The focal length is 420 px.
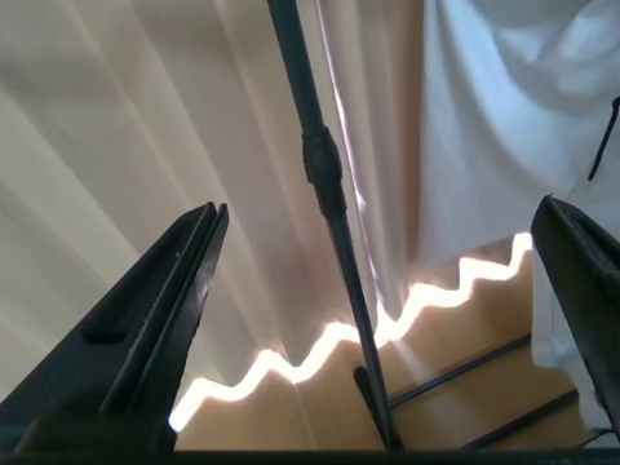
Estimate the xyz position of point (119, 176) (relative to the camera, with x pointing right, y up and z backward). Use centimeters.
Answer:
(-26.4, 7.9, -61.3)

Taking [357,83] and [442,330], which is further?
[442,330]

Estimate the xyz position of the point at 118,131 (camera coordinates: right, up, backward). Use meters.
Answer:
(-0.245, 0.131, -0.567)

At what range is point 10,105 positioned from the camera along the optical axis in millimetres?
509

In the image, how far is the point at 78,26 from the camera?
475 mm

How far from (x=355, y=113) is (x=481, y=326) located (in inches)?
28.61

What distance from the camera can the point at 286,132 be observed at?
65.1 centimetres

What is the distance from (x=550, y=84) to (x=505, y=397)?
2.632ft

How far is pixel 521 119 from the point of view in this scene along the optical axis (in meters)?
0.452

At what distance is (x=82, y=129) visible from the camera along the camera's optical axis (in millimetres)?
554

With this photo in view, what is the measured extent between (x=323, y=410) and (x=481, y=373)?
0.399m

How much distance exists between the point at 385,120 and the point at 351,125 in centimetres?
6.4

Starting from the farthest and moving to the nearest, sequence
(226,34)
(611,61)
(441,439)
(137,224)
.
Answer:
1. (441,439)
2. (137,224)
3. (226,34)
4. (611,61)

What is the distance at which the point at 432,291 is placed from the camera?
1.080 m

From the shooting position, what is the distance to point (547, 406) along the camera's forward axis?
91.3 centimetres

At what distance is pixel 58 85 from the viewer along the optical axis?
513 millimetres

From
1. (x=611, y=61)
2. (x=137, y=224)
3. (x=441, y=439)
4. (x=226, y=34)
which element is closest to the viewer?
(x=611, y=61)

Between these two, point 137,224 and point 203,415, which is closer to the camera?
point 137,224

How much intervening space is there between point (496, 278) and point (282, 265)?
65.5 centimetres

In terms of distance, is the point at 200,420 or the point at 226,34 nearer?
the point at 226,34

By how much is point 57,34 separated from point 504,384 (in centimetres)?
106.3

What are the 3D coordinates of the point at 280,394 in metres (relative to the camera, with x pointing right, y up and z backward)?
(-0.072, -0.418, -1.094)

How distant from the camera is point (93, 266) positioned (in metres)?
0.698
